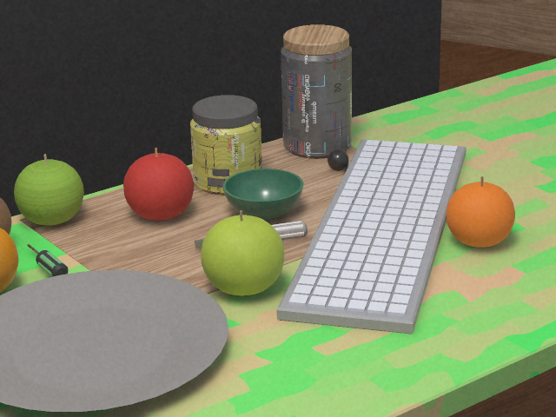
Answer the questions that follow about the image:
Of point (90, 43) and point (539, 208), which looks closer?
point (539, 208)

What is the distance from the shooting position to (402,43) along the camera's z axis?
2.18m

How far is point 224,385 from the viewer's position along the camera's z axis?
1.12m

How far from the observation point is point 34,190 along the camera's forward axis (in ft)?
4.51

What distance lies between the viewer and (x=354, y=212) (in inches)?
54.88

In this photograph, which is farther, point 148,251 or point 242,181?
point 242,181

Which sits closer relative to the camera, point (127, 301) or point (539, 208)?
point (127, 301)

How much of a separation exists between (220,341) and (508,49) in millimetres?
2993

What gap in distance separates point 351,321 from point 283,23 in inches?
36.03

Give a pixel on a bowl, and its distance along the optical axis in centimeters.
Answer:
[263,189], 145.9 centimeters

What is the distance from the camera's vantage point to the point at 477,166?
5.049 ft

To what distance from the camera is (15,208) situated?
6.057 feet

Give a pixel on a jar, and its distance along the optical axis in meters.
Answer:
(224, 140), 1.443 meters

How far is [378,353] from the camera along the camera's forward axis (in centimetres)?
116.0

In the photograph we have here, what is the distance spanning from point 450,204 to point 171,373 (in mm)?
379

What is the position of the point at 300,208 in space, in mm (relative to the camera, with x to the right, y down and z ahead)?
(25, 0, 1442)

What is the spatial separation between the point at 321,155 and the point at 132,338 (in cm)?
46.0

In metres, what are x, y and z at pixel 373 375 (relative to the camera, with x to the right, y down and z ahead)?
(0.085, 0.147, 1.126)

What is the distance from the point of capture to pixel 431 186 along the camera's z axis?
1.45 meters
